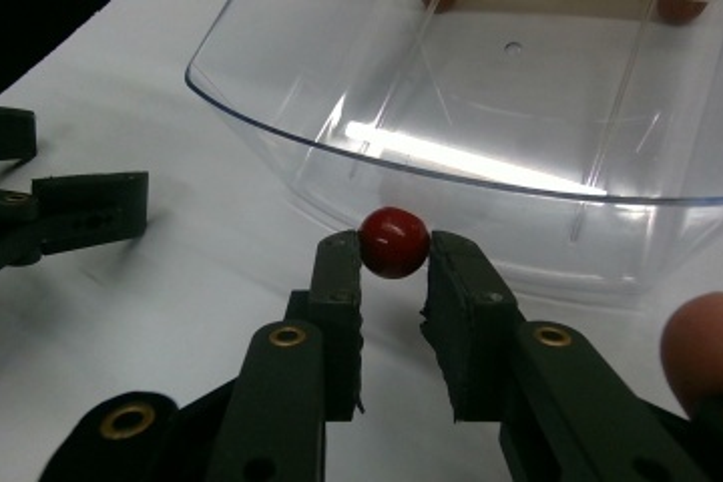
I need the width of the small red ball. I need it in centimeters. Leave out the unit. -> 1.5
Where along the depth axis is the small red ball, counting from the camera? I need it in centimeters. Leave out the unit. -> 9.1
